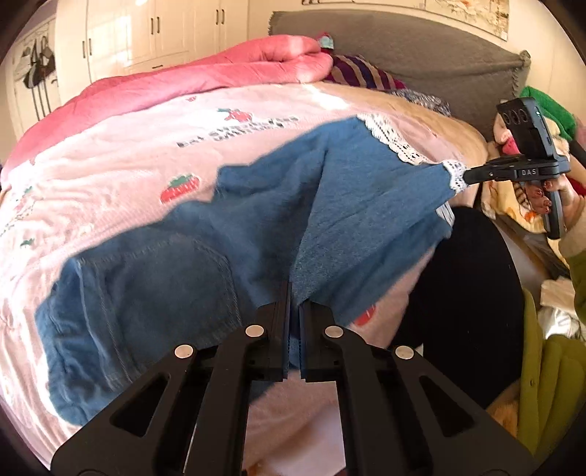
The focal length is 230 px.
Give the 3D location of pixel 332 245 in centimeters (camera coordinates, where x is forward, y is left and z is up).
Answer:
(14.6, -2.6, -0.8)

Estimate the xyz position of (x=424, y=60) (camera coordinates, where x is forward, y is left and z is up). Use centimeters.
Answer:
(85.1, -77.2, 101.4)

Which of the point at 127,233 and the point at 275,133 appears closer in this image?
the point at 127,233

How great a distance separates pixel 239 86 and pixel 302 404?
83.9 centimetres

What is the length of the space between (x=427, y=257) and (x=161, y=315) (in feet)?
0.916

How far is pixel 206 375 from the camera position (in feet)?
0.205

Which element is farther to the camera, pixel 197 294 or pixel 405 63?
pixel 405 63

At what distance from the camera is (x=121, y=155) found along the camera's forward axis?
32.3 centimetres

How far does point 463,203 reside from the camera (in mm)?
368

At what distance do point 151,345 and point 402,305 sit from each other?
232mm

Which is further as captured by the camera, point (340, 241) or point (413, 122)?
point (413, 122)

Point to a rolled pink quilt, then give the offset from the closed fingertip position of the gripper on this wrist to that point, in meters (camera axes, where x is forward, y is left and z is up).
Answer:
(220, 73), offset (0.492, 0.257, 0.600)

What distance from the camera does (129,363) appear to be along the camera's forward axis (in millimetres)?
95

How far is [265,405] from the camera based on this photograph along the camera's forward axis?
0.429 feet

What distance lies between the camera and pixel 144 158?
31.7cm

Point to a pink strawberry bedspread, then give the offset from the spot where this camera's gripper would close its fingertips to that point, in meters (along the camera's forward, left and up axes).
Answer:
(110, 165), offset (0.171, 0.337, 0.161)

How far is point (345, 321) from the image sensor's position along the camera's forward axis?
0.161 m

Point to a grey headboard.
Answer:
(403, 48)

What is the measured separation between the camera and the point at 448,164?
22.0 centimetres

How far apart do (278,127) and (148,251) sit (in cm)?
35.5
